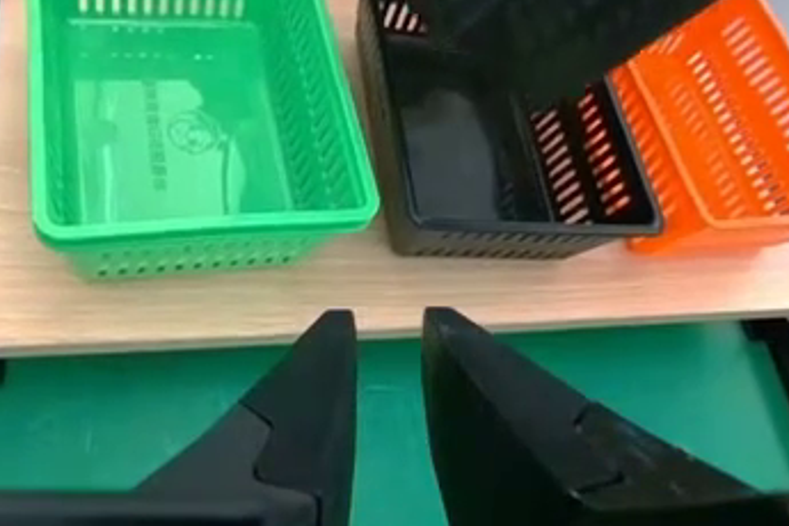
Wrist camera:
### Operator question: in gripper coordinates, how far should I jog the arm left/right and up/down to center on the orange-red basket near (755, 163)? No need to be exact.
right: 222 millimetres, then down: 56 millimetres

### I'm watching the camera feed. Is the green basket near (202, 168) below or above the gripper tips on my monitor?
above

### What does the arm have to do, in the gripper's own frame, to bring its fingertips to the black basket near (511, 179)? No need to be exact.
right: 84 millimetres, then down: 55 millimetres, then forward: 247 millimetres

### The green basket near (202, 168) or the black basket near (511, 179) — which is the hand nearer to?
the green basket

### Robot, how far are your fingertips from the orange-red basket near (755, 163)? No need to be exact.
about 359 millimetres

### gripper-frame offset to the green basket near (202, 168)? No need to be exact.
left: 57 millimetres, then down: 35 millimetres, then forward: 202 millimetres

